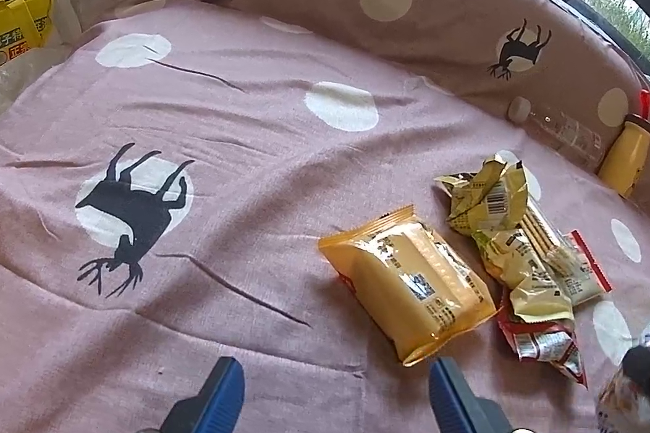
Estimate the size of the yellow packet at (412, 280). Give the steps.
True size ≈ 7.9 cm
Opposite edges: (369, 222), (453, 336)
Size in the image = √((453 - 369)² + (336 - 222)²) = 142 px
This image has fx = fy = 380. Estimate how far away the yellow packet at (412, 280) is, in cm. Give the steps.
Distance from the camera = focal length · true size / size in the image = 380 · 7.9 / 142 = 21.1 cm
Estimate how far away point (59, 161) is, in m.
0.180
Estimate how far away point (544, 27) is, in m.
0.398
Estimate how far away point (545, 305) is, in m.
0.224
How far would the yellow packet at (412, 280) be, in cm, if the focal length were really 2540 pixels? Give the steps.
Distance from the camera = focal length · true size / size in the image = 2540 · 7.9 / 142 = 141.3 cm
